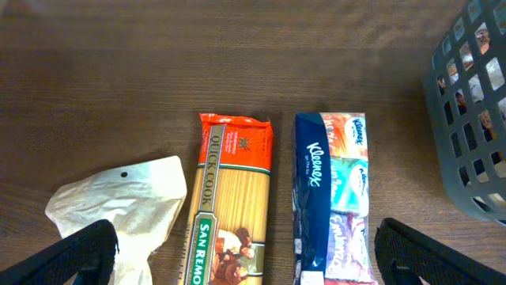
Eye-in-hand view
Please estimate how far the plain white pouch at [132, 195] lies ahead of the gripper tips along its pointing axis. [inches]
6.4 inches
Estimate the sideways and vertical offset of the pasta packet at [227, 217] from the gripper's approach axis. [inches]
Left: 1.0 inches; down: 4.5 inches
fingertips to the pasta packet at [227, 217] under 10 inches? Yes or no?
Yes
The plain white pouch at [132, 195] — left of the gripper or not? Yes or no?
Yes
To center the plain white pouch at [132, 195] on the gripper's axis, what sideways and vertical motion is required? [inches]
Left: 5.3 inches; down: 4.2 inches
